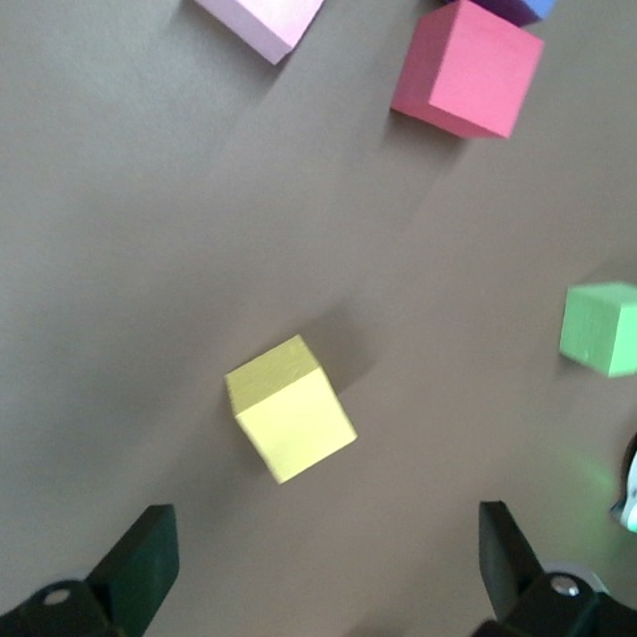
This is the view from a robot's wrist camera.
How far forward must the end effector still travel before its fingertips draw even with the yellow block at pixel (287,408) in cm? No need to be exact.
Answer:
16 cm
How far forward must the end effector still travel before its fingertips draw even with the pink block at pixel (470,65) in cm? No need to be exact.
Answer:
15 cm
Work out how far left or right the pink block at pixel (470,65) is from the claw. Use cm. No need to be exact.
Answer:
Right 7 cm
As viewed from the wrist camera, by how much is the pink block at pixel (470,65) above or below the gripper's line in cm? No need to be exact.
Answer:
Up 19 cm
Relative to my fingertips, how far to the side is the yellow block at pixel (287,408) in cm? No need to be exact.
Answer:
Left 4 cm
